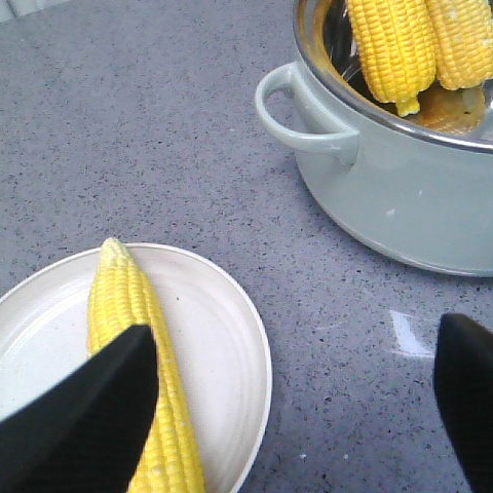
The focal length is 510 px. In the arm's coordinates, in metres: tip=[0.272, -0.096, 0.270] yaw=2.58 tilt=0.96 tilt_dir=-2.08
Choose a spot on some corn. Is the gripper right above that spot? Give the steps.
Corn: pixel (392, 30)
Spot straight below the gripper: (309, 477)
Offset right in the picture ≈ 0.058 m
Offset up in the picture ≈ 0.246 m
Picture right, in the arm's axes = (cos(yaw), sin(yaw)) = (cos(2.58), sin(2.58)) = (-0.846, 0.533)
Picture up, in the arm's axes = (-sin(yaw), cos(yaw)) = (-0.533, -0.846)
Move = offset right * picture right + offset up * picture up = 0.058 * (-0.846, 0.533) + 0.246 * (-0.533, -0.846) = (-0.180, -0.177) m
Goal = tip + move = (0.272, -0.096) + (-0.180, -0.177) = (0.092, -0.273) m
Distance to move = sqrt((-0.180)^2 + (-0.177)^2) = 0.252 m
Lined up (within 0.02 m)? 0.252 >= 0.02, so no
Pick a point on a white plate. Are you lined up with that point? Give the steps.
White plate: pixel (34, 331)
Spot straight below the gripper: (309, 477)
Offset right in the picture ≈ -0.179 m
Offset up in the picture ≈ 0.087 m
Picture right, in the arm's axes = (cos(yaw), sin(yaw)) = (cos(2.58), sin(2.58)) = (-0.846, 0.533)
Picture up, in the arm's axes = (-sin(yaw), cos(yaw)) = (-0.533, -0.846)
Move = offset right * picture right + offset up * picture up = -0.179 * (-0.846, 0.533) + 0.087 * (-0.533, -0.846) = (0.105, -0.169) m
Goal = tip + move = (0.272, -0.096) + (0.105, -0.169) = (0.377, -0.265) m
Distance to move = sqrt(0.105^2 + (-0.169)^2) = 0.199 m
Lined up (within 0.02 m)? 0.199 >= 0.02, so no
